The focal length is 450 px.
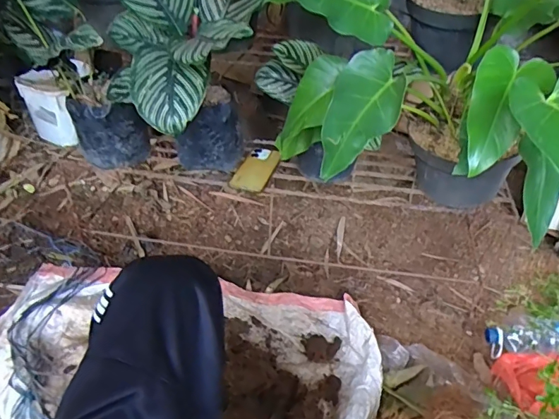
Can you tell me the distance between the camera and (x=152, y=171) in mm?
1541

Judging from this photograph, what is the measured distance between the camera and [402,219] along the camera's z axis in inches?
54.06

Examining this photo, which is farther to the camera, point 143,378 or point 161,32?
point 161,32

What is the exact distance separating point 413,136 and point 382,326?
451mm

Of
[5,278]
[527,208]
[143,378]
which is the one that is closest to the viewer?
[143,378]

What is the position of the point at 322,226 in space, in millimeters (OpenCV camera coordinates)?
(128, 52, 1336)

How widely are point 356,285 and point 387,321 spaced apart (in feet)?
0.394

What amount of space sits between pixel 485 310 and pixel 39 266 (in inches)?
44.31

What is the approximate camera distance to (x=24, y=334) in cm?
92.5

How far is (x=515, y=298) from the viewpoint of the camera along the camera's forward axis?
111.0 cm

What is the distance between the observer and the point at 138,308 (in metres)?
0.457

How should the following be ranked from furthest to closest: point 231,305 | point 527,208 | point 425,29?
point 231,305 → point 425,29 → point 527,208

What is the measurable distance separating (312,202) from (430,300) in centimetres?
49.5

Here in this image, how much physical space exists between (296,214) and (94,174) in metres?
0.688

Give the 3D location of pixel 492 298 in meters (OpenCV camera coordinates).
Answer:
(0.535, 0.223, 1.121)

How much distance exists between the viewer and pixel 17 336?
0.928m

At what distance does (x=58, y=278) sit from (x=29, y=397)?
33.3 centimetres

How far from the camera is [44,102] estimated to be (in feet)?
4.840

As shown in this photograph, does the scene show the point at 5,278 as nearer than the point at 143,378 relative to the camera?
No

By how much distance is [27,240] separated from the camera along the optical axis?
1254 millimetres

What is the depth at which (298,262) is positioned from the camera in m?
1.187

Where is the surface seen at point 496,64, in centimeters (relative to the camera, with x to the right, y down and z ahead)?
(27.9, -18.7, 57.5)
